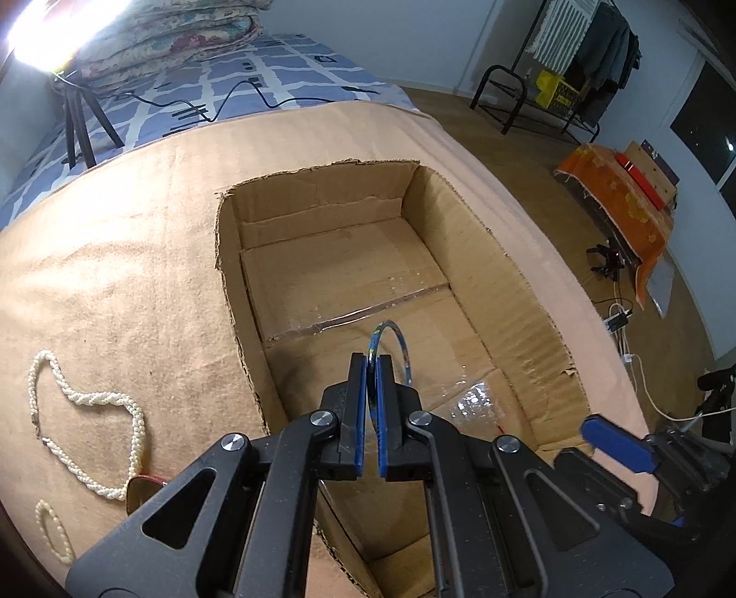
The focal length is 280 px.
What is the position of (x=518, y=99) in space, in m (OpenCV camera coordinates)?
(0.860, -1.093, 1.178)

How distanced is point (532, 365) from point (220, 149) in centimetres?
38.4

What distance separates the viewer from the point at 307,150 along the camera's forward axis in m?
0.304

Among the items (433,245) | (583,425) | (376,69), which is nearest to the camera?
(583,425)

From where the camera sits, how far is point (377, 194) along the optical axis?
9.28 inches

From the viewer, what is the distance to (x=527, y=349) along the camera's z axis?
17.8 cm

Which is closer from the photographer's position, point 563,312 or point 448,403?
point 448,403

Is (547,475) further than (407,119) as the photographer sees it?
No

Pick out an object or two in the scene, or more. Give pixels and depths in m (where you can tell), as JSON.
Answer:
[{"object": "thin blue bangle", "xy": [390, 336]}, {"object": "open cardboard box", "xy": [321, 258], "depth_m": 0.220}, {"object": "small pearl bracelet", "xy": [53, 533]}, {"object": "tan blanket", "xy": [115, 258]}, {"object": "twisted pearl necklace", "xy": [88, 414]}]

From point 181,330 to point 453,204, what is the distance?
0.749ft

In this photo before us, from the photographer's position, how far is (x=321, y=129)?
0.332 metres

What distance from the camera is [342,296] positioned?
0.679 feet

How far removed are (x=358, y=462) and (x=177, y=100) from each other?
2.158 ft

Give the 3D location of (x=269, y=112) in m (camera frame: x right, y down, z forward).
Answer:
(-0.144, -0.260, 0.338)

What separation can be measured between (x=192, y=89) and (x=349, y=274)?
60.6 centimetres

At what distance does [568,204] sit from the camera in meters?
1.120

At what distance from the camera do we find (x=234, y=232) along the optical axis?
0.595ft

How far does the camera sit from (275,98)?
0.402m
